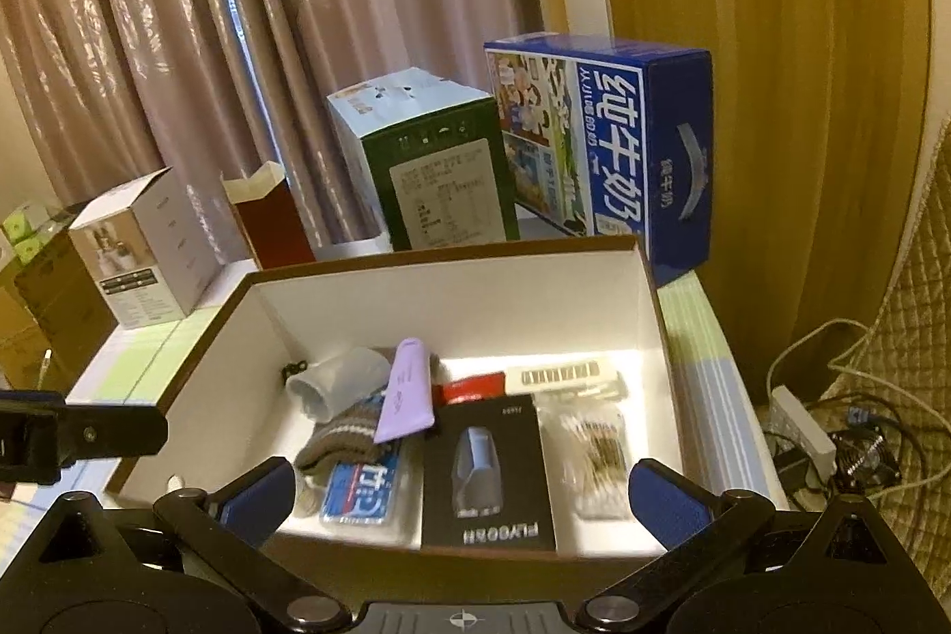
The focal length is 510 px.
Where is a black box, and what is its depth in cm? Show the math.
Location: (484, 476)
Endpoints: (423, 470), (545, 472)
Apparent size = sqrt((545 - 423)**2 + (472 - 470)**2) = 122 px
Real size ~ 7.9 cm
Depth = focal length * real size / apparent size = 510 * 7.9 / 122 = 33.0 cm
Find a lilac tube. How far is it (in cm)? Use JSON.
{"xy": [408, 398], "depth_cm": 36.8}
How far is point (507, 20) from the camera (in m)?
1.146
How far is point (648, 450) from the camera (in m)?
0.348
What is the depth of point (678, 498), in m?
0.100
